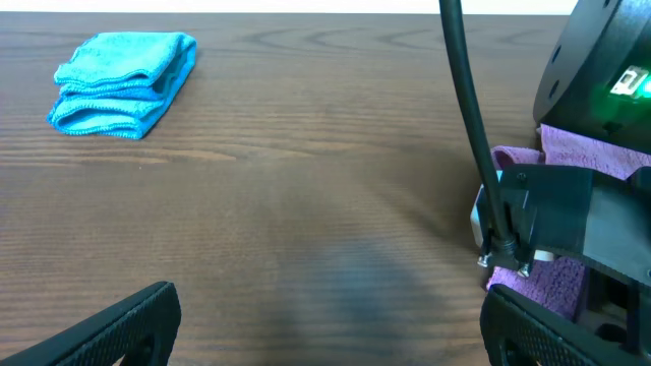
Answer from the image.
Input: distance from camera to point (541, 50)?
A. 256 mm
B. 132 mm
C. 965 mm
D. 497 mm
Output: D.
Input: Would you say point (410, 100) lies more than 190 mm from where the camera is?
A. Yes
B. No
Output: A.
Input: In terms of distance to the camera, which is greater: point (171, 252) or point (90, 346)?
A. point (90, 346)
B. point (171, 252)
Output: B.
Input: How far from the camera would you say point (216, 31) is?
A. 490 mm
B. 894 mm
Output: A.
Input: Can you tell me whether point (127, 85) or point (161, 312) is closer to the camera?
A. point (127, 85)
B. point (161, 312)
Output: B.
